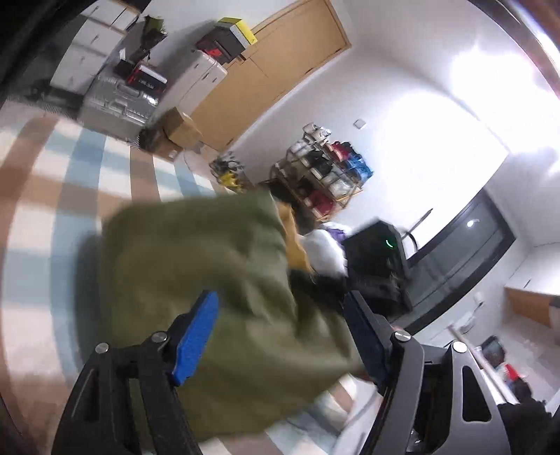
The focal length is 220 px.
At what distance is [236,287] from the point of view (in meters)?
0.153

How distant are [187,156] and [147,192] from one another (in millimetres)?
1353

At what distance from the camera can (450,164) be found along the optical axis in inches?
48.05

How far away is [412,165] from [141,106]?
1.901 metres

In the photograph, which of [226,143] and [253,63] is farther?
[226,143]

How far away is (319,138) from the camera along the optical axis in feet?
4.859

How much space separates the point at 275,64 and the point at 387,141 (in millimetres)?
1290

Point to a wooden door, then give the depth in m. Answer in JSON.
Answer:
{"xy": [273, 77], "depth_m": 1.713}

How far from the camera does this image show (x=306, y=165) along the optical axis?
1.476 m

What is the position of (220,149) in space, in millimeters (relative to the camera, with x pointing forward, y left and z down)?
(2153, 670, -955)

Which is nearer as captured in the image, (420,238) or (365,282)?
(365,282)

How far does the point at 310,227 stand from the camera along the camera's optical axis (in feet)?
5.158

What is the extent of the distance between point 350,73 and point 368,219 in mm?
1629

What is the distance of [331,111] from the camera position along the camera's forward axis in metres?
1.763

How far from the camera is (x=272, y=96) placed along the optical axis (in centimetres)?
190.8

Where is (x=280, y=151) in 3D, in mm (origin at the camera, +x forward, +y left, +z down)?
(1963, 10, -828)

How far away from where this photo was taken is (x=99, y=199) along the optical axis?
9.69 inches
